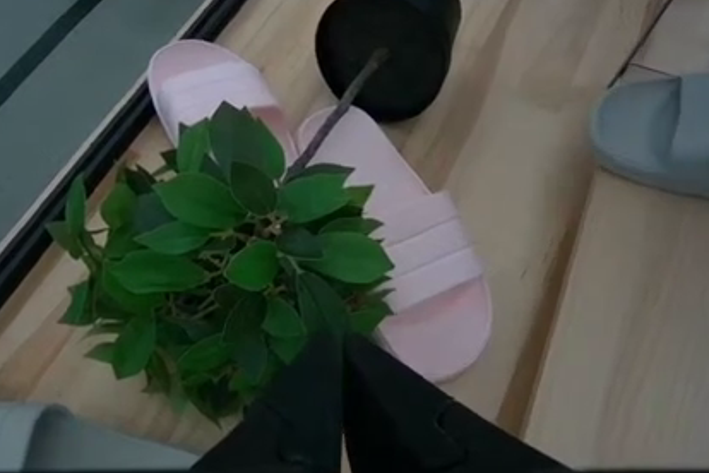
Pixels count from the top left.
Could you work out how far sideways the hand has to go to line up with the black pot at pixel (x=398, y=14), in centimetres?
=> right 7.5 centimetres
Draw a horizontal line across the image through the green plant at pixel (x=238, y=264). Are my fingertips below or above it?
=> below
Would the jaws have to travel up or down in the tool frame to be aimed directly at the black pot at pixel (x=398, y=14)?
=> up
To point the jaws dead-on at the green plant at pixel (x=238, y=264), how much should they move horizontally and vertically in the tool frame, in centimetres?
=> left 3.4 centimetres, then down 2.9 centimetres
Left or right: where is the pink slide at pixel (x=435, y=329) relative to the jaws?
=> right
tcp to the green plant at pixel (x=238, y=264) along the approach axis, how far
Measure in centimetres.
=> 13.9 centimetres
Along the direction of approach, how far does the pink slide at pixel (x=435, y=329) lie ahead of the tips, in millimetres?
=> 274 millimetres
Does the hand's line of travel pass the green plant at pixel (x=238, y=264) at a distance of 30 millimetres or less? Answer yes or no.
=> no
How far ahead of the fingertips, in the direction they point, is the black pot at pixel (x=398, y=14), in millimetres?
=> 393 millimetres
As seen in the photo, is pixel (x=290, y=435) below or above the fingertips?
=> below
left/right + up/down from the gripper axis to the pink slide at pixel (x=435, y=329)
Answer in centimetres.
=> right 9.6 centimetres, then down 12.8 centimetres
